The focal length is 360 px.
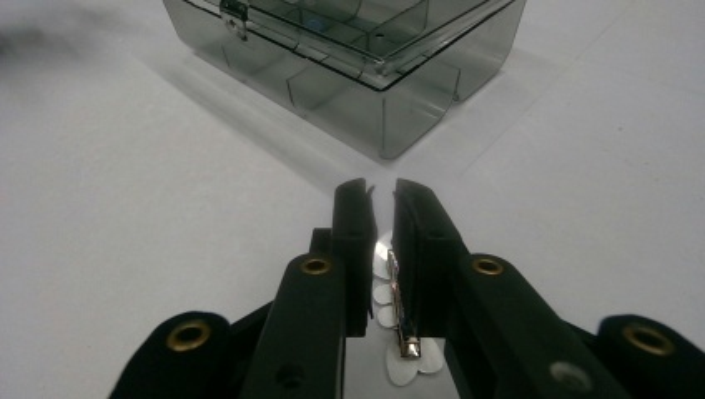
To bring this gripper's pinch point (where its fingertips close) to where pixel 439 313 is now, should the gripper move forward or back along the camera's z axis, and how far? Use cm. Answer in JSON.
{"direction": "back", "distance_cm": 3.8}

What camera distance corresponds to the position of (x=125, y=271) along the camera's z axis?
5.62 inches

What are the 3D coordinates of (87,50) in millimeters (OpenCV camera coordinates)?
(-198, -111, 269)

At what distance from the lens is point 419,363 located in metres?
0.115

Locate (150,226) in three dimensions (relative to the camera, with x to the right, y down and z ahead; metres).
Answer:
(-0.088, 0.012, 0.156)

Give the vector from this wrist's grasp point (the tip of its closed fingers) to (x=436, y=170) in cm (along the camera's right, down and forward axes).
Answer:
(3.1, -2.0, 5.6)

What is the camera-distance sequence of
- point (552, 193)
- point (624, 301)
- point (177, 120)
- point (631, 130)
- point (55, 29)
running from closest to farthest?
1. point (624, 301)
2. point (552, 193)
3. point (631, 130)
4. point (177, 120)
5. point (55, 29)

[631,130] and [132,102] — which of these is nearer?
[631,130]

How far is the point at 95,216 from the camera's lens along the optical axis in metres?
0.162

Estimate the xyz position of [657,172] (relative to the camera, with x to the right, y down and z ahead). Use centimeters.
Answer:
(13.8, -1.2, 16.1)

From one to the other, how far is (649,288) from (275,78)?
183 mm

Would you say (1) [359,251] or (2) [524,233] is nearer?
(1) [359,251]

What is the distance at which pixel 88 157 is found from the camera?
18.9 cm

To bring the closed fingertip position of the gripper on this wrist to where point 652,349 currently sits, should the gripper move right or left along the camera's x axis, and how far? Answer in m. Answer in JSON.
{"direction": "right", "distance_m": 0.036}

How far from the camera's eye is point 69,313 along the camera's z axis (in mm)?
132

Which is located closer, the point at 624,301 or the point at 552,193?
the point at 624,301

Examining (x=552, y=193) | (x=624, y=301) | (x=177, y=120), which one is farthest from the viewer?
(x=177, y=120)

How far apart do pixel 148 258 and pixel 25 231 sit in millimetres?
64

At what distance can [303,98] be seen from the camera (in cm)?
17.8

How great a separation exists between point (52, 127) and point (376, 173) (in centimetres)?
19.3

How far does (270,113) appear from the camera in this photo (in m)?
0.204

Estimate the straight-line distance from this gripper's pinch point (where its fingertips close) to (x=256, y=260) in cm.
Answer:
5.8

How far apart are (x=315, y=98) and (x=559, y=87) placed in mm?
142

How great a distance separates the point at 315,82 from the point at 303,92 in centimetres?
1.5

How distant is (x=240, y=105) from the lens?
21.2 cm

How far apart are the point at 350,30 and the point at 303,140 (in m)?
0.116

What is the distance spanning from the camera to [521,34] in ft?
0.811
